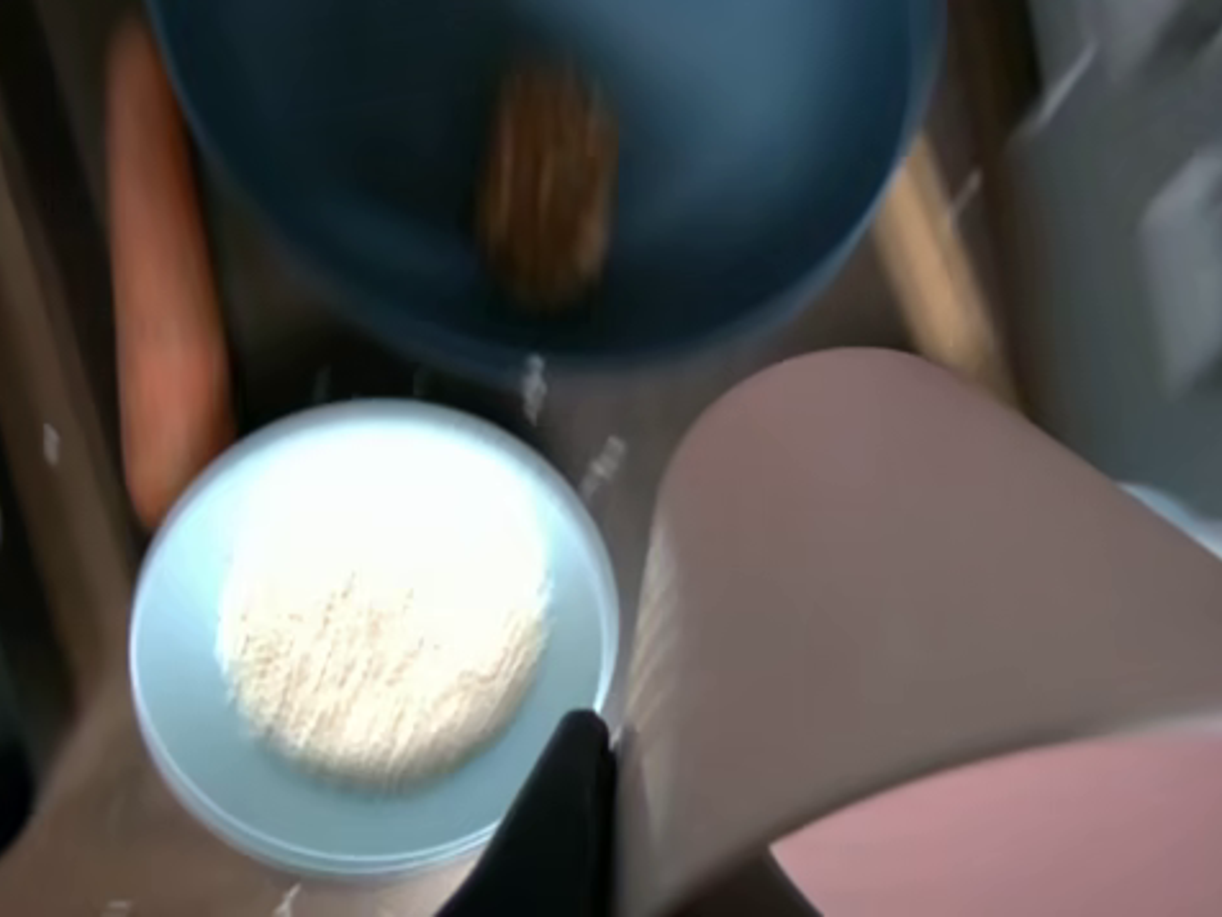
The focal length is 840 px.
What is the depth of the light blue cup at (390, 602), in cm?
21.0
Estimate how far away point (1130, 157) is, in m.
0.251
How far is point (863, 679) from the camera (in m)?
0.060
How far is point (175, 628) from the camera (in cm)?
21.0
